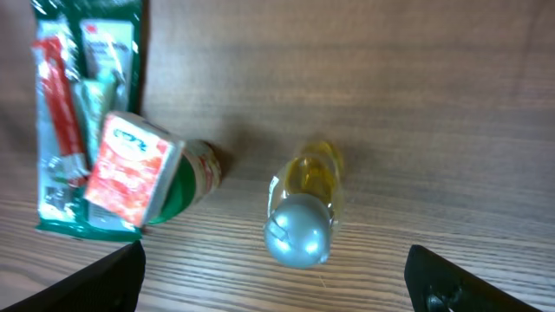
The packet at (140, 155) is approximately 5.6 cm in width.
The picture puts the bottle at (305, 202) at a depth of 13.4 cm.
